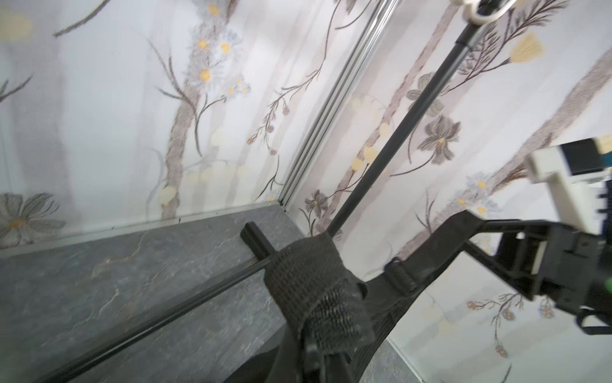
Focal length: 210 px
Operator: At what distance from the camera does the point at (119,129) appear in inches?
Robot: 13.9 inches
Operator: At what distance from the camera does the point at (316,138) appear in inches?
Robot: 27.3 inches
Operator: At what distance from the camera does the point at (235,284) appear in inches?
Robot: 17.9 inches
